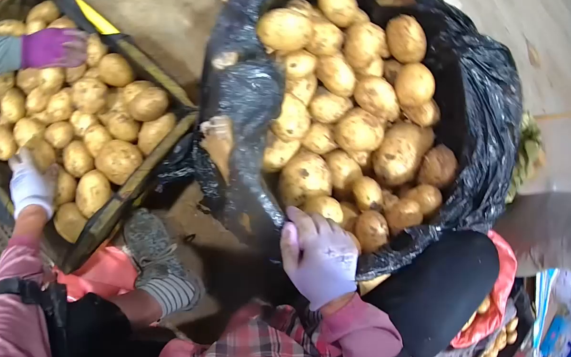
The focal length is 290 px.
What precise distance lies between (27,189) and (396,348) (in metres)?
0.611

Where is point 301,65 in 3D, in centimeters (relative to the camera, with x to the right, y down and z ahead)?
(3.2, -19.1, 47.3)

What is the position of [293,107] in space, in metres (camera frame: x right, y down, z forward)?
(0.015, -0.119, 0.485)

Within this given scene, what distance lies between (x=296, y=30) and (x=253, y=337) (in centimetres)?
48.2

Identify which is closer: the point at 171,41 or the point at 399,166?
the point at 399,166

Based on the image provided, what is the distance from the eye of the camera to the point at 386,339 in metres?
0.331

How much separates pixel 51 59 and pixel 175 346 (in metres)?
0.573

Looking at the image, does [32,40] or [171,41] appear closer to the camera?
[32,40]

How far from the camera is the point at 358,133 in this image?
52.0 cm

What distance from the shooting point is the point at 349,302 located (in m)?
0.350

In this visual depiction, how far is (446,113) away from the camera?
49.7cm

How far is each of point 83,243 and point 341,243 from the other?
42.6 cm

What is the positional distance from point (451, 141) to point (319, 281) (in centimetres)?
37.1

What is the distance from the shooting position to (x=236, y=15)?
0.345 m

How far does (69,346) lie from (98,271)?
350 mm

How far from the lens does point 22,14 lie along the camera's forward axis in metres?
0.401

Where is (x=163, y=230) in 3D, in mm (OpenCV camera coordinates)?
(-276, 118, 617)

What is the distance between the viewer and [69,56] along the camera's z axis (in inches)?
16.08

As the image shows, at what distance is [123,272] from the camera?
599mm

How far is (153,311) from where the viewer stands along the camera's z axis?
0.463 meters
